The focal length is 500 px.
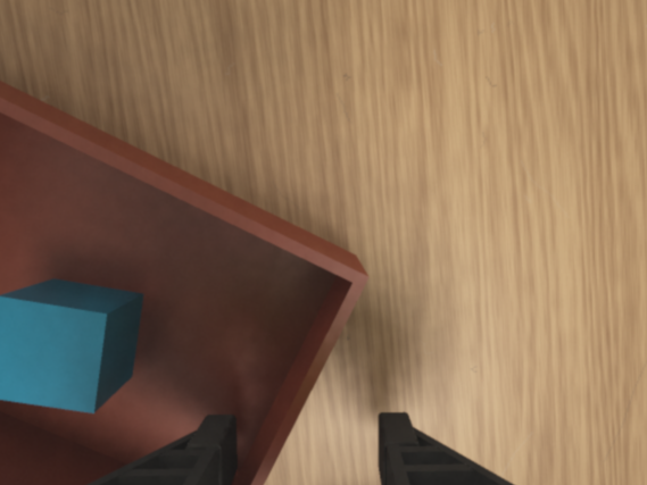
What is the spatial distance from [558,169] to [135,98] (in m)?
0.138

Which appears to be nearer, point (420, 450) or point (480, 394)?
point (420, 450)

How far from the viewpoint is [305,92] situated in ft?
0.533

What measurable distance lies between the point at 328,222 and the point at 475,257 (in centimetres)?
5.1

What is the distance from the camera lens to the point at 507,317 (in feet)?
0.555

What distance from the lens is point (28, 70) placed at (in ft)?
0.530

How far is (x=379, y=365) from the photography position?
171 millimetres

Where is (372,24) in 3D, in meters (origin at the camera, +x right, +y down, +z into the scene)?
(0.016, -0.068, 0.161)

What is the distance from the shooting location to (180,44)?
0.528ft

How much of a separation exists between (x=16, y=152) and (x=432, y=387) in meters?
0.154

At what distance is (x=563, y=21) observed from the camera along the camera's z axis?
161 millimetres

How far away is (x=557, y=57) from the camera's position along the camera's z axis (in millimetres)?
162

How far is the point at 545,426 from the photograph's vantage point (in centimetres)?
17.3

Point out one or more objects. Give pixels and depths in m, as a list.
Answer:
- tray (125, 239): 0.163 m
- block (64, 344): 0.137 m

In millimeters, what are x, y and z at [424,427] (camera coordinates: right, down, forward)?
(36, 65, 173)

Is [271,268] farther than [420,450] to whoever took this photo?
Yes

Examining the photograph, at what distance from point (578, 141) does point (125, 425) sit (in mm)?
178
